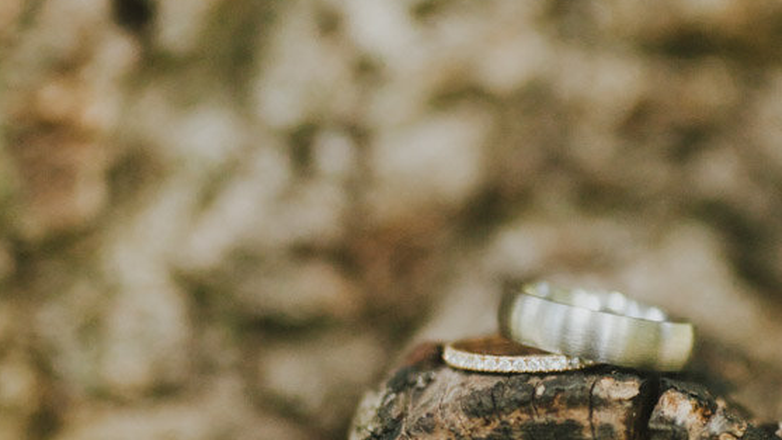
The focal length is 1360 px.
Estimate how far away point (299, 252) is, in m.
0.188
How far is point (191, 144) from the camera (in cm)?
19.0
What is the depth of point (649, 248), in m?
0.188
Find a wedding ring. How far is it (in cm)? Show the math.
Position in the image: (593, 326)
Edges: (501, 305), (692, 347)
Apparent span = √((692 - 501)² + (347 - 305)²) = 196 px
Actual span ≈ 2.2 cm
Depth = focal length · actual span / apparent span = 1360 · 2.2 / 196 = 15.3 cm
